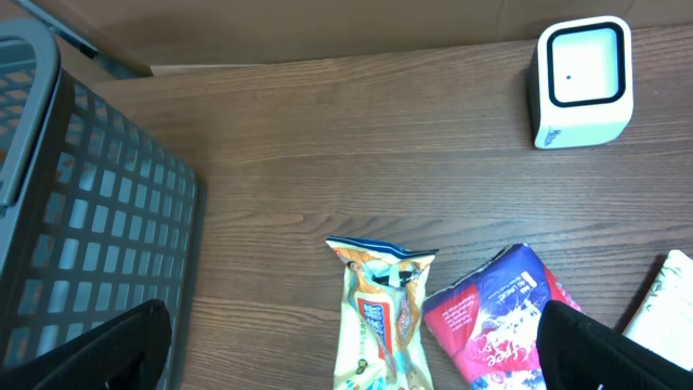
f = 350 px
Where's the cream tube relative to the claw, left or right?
right
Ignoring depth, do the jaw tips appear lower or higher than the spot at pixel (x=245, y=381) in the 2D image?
Higher.
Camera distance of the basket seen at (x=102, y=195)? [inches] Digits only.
13.4
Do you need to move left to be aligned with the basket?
Yep.
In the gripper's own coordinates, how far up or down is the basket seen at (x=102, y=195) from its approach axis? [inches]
3.1 down
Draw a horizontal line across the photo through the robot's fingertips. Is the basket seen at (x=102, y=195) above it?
Yep.
